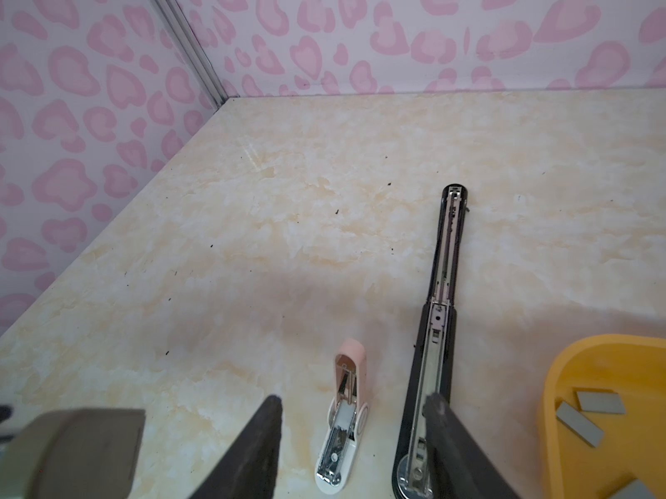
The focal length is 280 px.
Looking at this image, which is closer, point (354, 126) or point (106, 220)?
point (354, 126)

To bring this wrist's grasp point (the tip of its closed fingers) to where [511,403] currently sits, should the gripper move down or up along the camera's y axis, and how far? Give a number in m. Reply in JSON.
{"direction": "down", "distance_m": 0.064}

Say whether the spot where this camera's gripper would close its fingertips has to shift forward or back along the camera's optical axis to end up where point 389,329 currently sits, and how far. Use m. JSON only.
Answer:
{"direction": "forward", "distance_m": 0.183}

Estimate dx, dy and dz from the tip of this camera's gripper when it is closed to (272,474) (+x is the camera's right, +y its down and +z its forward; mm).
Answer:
(-23, 12, -9)

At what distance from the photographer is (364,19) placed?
476 millimetres

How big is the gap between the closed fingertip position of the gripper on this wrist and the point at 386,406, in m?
0.172

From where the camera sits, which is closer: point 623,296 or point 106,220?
point 623,296

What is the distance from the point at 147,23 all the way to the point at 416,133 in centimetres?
60.6

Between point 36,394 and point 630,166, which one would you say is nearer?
point 630,166

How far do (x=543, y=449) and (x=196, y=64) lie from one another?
2.836ft

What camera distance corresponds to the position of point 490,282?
0.890 feet

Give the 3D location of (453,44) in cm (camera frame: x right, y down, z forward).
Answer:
(19.7, -31.4, 44.4)

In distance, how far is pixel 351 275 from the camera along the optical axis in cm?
32.3

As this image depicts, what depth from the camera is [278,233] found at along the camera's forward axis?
1.300 feet

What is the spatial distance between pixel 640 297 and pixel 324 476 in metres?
0.301

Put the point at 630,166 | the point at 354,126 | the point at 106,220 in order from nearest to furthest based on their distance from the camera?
the point at 630,166, the point at 354,126, the point at 106,220

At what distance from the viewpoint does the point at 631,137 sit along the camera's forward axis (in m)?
0.313

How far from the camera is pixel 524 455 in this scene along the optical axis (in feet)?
0.641

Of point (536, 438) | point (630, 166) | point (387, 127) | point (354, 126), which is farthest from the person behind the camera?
point (354, 126)

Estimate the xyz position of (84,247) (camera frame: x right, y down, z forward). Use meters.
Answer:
(-0.488, -0.004, 0.586)

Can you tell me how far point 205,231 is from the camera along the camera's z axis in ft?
1.459

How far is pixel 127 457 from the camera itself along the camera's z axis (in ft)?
0.348

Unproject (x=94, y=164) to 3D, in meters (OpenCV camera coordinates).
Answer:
(-0.462, -0.156, 0.578)

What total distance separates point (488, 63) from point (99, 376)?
687mm

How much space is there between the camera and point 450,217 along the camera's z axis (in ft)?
0.963

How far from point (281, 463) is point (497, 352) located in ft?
0.680

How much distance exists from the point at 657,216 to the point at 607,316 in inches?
4.91
